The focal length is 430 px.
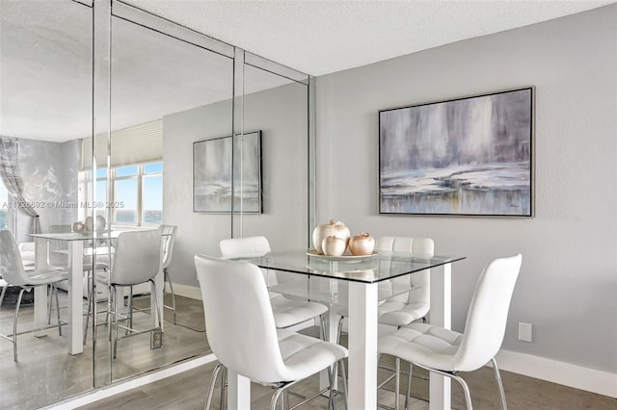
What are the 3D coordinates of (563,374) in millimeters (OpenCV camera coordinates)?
(1637, 1092, 2742)

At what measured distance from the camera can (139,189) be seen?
271 centimetres

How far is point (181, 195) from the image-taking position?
2.94 m

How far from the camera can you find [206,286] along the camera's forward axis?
162cm

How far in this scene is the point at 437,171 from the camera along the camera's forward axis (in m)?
3.27

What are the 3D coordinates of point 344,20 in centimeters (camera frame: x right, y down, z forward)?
(24, -124, 286)

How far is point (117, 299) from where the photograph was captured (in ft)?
8.45

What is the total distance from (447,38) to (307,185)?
67.3 inches

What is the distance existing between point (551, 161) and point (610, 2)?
0.99 metres

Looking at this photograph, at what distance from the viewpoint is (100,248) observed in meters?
2.53

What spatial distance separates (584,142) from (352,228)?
1.87 m

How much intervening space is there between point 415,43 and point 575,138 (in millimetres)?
1306

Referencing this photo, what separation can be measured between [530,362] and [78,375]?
2.83m

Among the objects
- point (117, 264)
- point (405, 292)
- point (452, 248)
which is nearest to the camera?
point (405, 292)

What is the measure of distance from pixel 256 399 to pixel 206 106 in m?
2.01

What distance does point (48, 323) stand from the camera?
2293 millimetres

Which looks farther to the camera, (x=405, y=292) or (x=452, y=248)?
(x=452, y=248)

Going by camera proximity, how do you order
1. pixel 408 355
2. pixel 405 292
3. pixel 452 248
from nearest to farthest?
1. pixel 408 355
2. pixel 405 292
3. pixel 452 248

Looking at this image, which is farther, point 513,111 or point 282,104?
point 282,104

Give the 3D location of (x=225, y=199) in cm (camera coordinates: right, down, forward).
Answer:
(-63, -4, 322)

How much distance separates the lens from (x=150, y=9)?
2.71 m

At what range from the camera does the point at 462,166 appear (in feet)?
10.3

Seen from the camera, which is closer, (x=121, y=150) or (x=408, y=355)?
(x=408, y=355)
